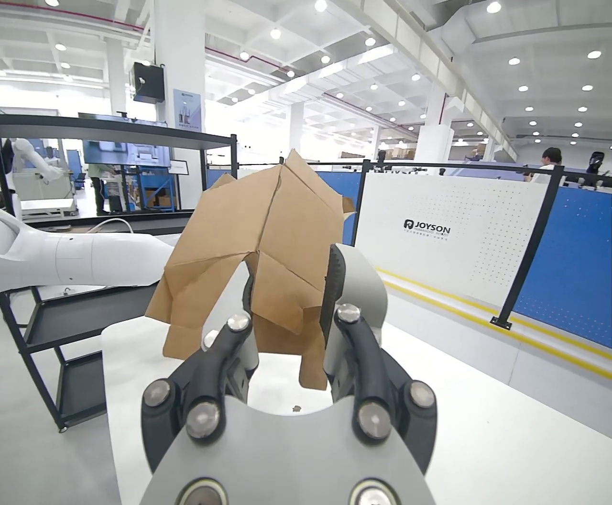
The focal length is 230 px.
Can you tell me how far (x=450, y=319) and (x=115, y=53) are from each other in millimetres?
5647

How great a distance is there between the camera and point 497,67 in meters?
3.644

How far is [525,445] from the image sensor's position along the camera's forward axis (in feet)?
1.039

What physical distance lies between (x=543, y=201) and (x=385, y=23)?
334.2cm

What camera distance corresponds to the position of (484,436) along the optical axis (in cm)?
33.5

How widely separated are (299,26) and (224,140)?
4.268 m

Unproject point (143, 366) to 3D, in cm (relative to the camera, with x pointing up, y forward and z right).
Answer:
(-21.1, 42.7, -28.6)

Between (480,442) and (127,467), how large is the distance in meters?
0.500

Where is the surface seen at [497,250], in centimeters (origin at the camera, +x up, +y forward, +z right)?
(1.5, 147.1, 134.0)

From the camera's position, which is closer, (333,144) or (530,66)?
(530,66)

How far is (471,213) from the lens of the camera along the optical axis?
1545 millimetres

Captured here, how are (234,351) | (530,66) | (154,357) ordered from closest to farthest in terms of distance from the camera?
1. (234,351)
2. (154,357)
3. (530,66)

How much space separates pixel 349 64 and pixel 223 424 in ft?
18.071

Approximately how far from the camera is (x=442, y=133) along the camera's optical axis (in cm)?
392.4

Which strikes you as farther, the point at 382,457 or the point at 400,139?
the point at 400,139

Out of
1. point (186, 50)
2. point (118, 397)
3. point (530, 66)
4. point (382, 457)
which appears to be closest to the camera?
point (382, 457)

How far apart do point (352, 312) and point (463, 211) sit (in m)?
1.911

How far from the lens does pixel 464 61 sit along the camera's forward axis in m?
3.715

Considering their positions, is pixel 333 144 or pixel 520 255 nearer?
pixel 520 255

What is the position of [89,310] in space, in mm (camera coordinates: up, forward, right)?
(-228, 901, -829)

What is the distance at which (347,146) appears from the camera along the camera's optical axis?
6.401m

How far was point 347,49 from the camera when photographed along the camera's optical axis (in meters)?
4.002

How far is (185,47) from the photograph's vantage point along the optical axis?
2.649 meters
